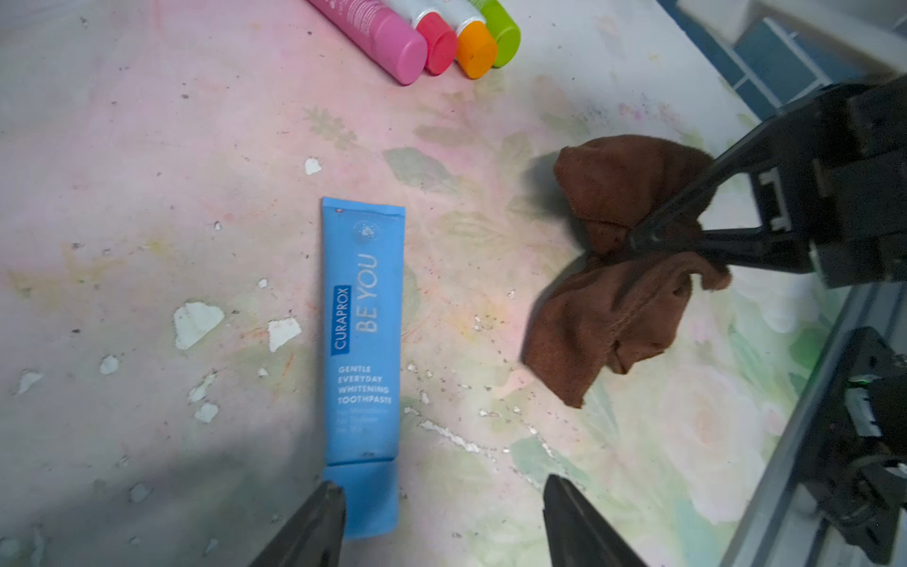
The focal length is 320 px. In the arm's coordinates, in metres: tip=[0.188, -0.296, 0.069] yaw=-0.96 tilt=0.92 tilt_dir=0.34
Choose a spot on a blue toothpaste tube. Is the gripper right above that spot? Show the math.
Blue toothpaste tube: at (363, 229)
Where the gripper would land: (406, 465)
Error right in the image ~ -0.030 m
Error up in the image ~ 0.100 m
Image right, in the arm's axes = (cos(yaw), sin(yaw)) = (cos(-0.96), sin(-0.96)) = (0.574, -0.819)
Image up, in the arm's axes = (-sin(yaw), cos(yaw)) = (0.819, 0.574)
Move = error right * image right + error up * image up = -0.030 * (0.574, -0.819) + 0.100 * (0.819, 0.574) = (0.065, 0.082) m
Goal = tip + move = (0.188, -0.296) + (0.065, 0.082) = (0.253, -0.214) m
Distance to move = sqrt(0.065**2 + 0.082**2) = 0.105 m
Lined up (within 0.02 m)? 0.105 >= 0.02, so no
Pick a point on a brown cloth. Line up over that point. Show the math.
Brown cloth: at (609, 320)
Where the gripper would land: (406, 465)
Error right in the image ~ 0.097 m
Error up in the image ~ 0.063 m
Image right, in the arm's axes = (cos(yaw), sin(yaw)) = (cos(-0.96), sin(-0.96)) = (0.574, -0.819)
Image up, in the arm's axes = (-sin(yaw), cos(yaw)) = (0.819, 0.574)
Move = error right * image right + error up * image up = 0.097 * (0.574, -0.819) + 0.063 * (0.819, 0.574) = (0.107, -0.043) m
Goal = tip + move = (0.188, -0.296) + (0.107, -0.043) = (0.295, -0.339) m
Distance to move = sqrt(0.107**2 + (-0.043)**2) = 0.115 m
Lined up before the move (within 0.02 m)? 0.115 >= 0.02, so no
